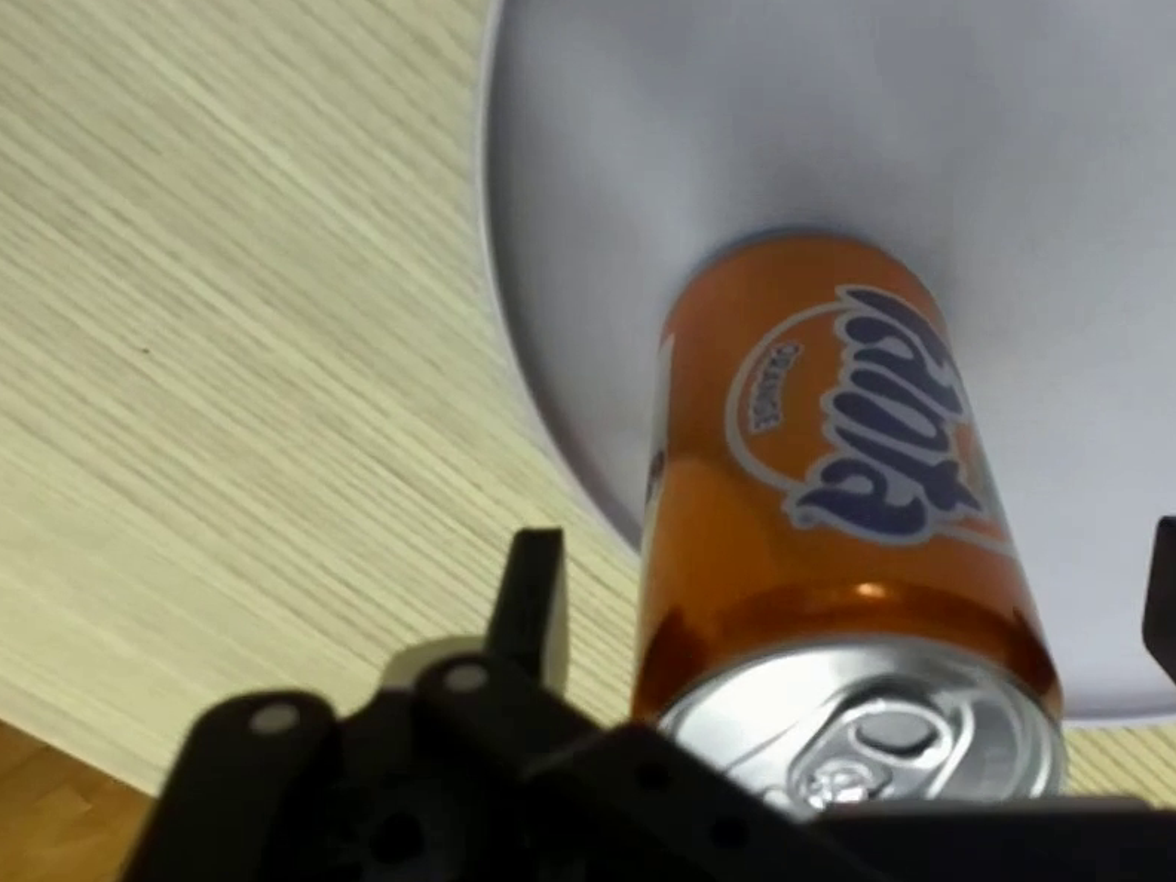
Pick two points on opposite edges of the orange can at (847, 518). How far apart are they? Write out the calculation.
Actual size ~ 5.0 cm
Edge pixels: (646, 535), (999, 507)
Size in the image = sqrt((999 - 646)**2 + (535 - 507)**2) = 354 px
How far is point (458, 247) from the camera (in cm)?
21.2
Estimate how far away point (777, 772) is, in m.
0.140
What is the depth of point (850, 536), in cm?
13.4
